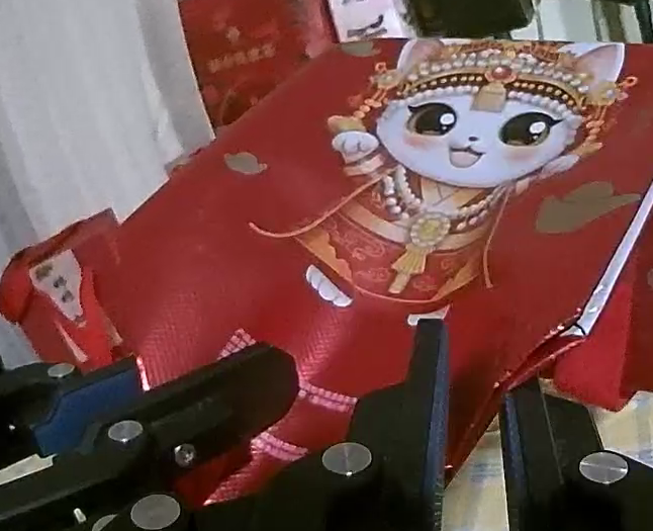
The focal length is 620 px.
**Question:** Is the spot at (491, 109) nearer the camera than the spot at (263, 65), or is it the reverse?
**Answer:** the spot at (491, 109)

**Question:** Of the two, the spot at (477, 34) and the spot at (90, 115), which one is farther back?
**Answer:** the spot at (477, 34)

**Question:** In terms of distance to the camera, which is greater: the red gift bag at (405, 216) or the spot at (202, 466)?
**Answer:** the red gift bag at (405, 216)

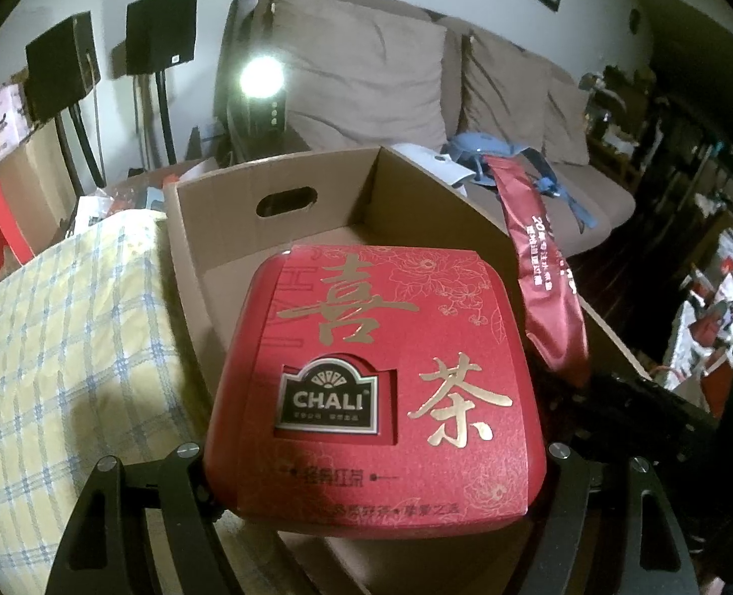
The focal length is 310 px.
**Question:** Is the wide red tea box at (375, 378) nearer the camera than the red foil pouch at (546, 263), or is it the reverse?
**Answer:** the wide red tea box

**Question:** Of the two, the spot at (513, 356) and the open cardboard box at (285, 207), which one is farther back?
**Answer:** the open cardboard box at (285, 207)

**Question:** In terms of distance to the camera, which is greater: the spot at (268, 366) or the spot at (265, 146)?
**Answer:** the spot at (265, 146)

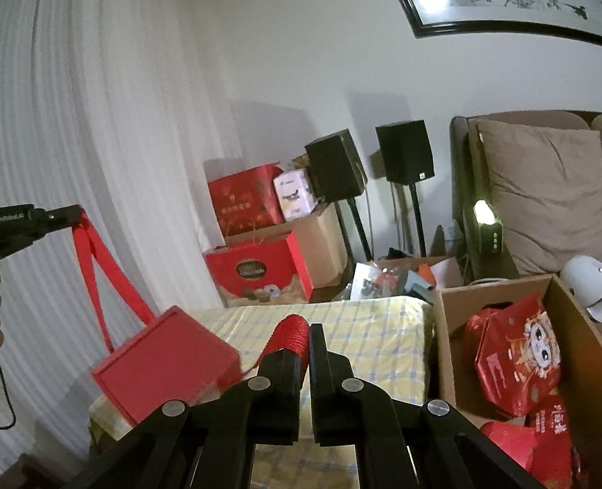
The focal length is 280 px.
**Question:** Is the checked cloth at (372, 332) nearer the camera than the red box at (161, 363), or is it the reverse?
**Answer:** the red box

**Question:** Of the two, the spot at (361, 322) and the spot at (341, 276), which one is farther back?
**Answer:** the spot at (341, 276)

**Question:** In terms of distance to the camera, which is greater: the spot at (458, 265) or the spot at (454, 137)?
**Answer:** the spot at (454, 137)

